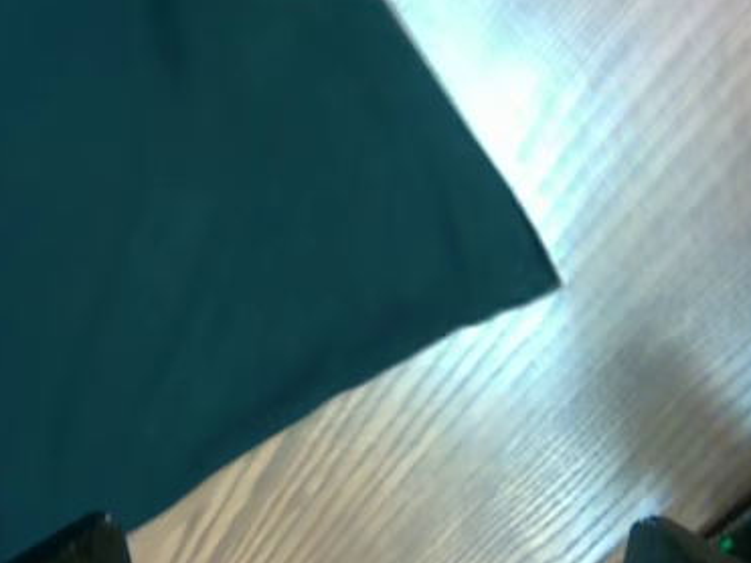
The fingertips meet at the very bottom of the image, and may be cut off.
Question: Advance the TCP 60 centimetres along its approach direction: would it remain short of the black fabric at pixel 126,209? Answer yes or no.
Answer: No.

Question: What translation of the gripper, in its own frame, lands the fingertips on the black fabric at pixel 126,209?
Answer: 15.3 centimetres left / 3.9 centimetres down / 31.6 centimetres forward.

